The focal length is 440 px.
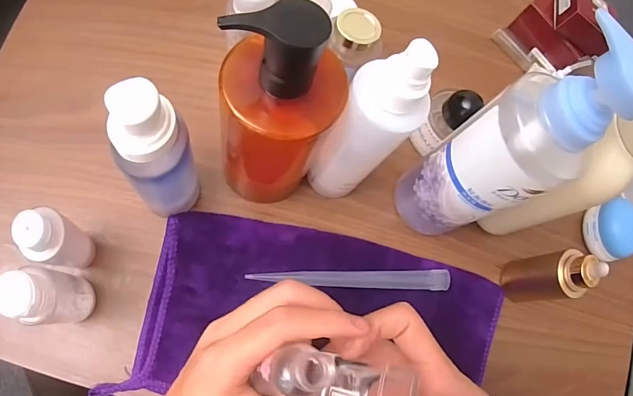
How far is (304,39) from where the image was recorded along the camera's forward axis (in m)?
0.18

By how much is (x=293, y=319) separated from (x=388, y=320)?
6.0 centimetres

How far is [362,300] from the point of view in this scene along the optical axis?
0.34m

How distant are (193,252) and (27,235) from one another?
0.13 meters

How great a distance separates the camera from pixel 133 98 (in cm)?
18.6

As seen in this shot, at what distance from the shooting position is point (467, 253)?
1.205ft

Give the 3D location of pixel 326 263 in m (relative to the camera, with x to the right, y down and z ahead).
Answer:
(0.008, 0.050, 0.335)

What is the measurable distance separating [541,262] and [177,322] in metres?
0.33

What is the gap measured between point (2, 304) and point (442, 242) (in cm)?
33.1

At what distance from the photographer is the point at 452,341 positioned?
341 millimetres

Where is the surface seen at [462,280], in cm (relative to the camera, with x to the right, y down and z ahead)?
(12.6, 6.8, 35.7)

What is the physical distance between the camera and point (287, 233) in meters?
0.33

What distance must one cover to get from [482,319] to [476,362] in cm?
3.8

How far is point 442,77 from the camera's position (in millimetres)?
407

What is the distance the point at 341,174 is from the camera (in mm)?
315

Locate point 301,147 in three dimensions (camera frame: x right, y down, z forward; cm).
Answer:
(-1.0, -3.5, 30.3)

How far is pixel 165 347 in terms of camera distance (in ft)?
0.97

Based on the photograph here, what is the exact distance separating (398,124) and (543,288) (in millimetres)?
259
